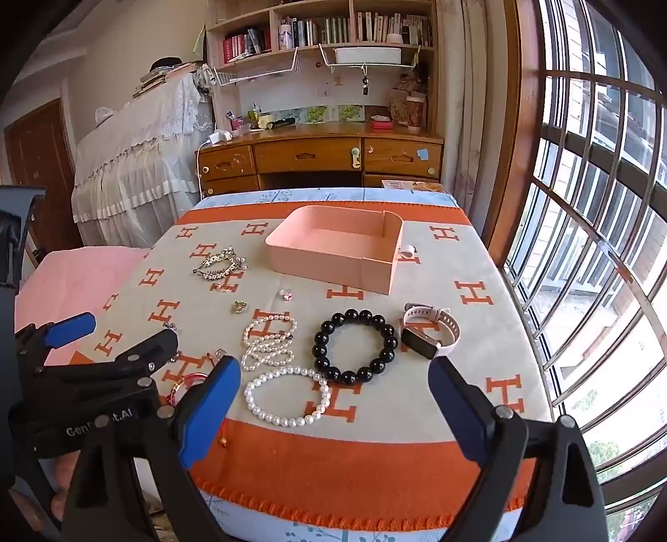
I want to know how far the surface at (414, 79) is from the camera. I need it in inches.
About 38.3 inches.

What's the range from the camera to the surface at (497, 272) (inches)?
Maybe 13.1 inches.

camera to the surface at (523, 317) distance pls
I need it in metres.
The depth is 0.667 metres.

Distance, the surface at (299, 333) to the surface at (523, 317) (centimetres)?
Looks like 77.0 centimetres.

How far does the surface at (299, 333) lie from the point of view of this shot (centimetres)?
Close to 27.7 centimetres.

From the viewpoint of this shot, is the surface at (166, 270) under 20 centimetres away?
Nope.

